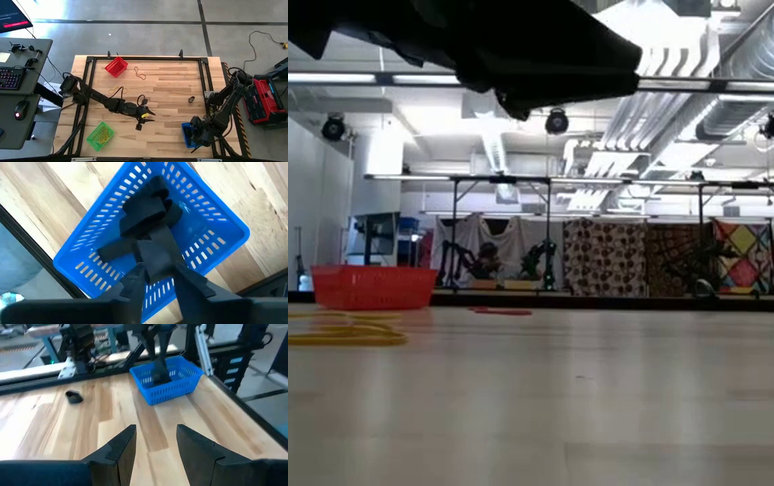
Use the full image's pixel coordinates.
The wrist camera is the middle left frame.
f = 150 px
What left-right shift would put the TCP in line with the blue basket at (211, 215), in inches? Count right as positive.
2.0
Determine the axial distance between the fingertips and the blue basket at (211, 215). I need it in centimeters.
4.4
